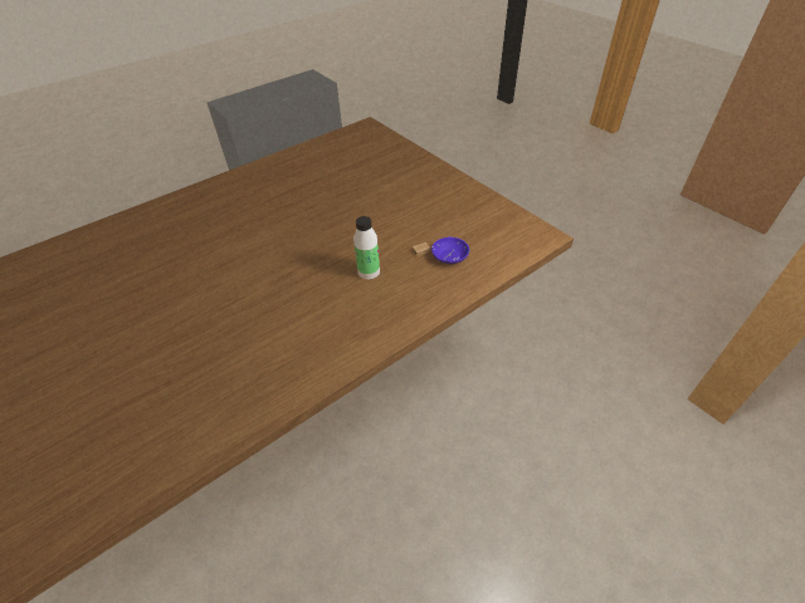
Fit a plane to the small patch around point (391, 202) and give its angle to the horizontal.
0 degrees.
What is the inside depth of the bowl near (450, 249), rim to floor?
20 mm.
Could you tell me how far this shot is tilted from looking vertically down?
43 degrees.
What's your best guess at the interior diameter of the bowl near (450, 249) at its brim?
75 mm.
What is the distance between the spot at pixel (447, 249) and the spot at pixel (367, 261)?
193 mm.
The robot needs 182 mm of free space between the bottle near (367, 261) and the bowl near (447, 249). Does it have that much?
No.
